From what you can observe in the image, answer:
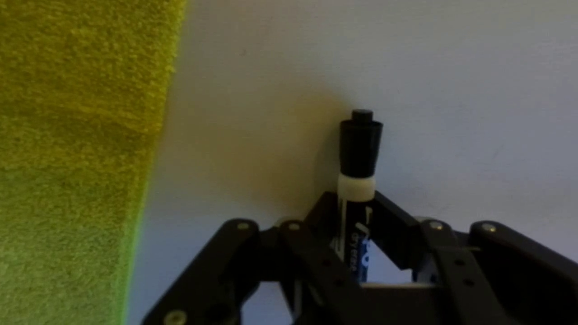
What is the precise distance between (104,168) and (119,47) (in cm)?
5.3

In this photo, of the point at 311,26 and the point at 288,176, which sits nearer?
the point at 311,26

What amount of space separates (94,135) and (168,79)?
0.040 meters

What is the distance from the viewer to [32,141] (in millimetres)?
139

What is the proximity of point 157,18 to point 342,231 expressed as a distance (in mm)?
119

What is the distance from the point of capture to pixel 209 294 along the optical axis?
90 millimetres

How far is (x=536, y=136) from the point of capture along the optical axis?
170 mm

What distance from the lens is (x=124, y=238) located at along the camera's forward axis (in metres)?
0.162

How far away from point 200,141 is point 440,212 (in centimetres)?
13.1

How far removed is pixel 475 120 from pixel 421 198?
47 millimetres

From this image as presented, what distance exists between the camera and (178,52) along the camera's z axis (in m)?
0.136

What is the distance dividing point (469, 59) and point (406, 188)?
0.068m

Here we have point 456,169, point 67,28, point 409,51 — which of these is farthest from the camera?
point 456,169

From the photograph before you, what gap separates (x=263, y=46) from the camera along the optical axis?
14.0 centimetres

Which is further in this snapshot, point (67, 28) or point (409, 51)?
point (409, 51)

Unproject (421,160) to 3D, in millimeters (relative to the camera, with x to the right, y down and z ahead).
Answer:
(66, -2, 167)

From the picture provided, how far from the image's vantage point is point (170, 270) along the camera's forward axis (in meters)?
0.175

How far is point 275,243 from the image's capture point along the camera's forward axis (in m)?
0.117

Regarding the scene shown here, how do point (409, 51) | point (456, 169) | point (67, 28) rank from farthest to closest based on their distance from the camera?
1. point (456, 169)
2. point (409, 51)
3. point (67, 28)

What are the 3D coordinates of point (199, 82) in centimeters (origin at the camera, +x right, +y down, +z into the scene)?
(-3.9, -3.5, 14.2)

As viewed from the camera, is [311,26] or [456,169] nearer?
[311,26]

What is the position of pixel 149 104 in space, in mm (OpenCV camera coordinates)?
(-60, -25, 140)

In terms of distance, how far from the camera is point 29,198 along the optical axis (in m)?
0.147
